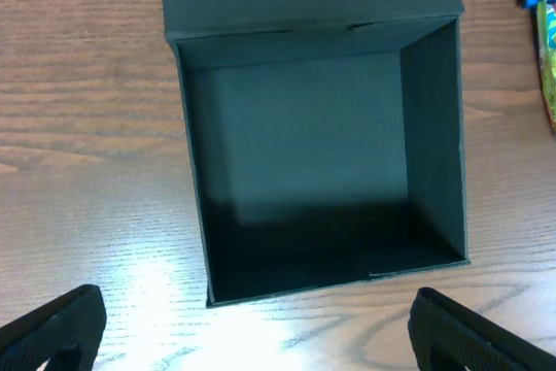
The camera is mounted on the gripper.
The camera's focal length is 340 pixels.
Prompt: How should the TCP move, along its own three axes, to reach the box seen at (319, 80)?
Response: right 58 millimetres; up 25 millimetres; forward 238 millimetres

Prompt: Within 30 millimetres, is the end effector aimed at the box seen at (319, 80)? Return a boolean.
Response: false

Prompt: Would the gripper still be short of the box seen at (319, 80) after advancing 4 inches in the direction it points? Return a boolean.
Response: true

